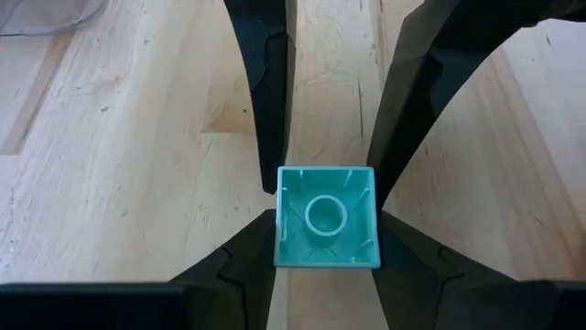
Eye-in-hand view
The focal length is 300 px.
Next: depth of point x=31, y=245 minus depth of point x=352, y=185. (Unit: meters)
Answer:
0.030 m
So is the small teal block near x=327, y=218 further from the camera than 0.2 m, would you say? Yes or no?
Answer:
No
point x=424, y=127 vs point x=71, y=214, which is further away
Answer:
Point x=71, y=214
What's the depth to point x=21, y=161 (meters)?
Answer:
0.148 m
